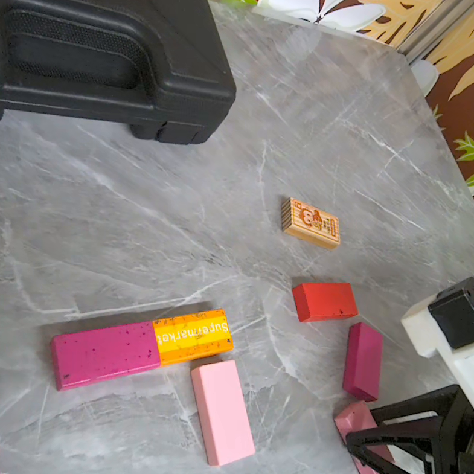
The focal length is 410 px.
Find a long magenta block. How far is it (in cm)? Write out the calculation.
Location: (108, 353)
Edge pixels: (53, 364), (156, 344)
Apparent size = √((156 - 53)² + (364 - 344)²) = 105 px
True size ≈ 6.0 cm
Depth = focal length · true size / apparent size = 410 · 6.0 / 105 = 23.4 cm
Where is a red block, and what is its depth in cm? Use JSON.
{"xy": [322, 300], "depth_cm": 35.4}
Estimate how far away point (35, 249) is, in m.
0.26
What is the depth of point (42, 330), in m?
0.24
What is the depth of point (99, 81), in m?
0.28
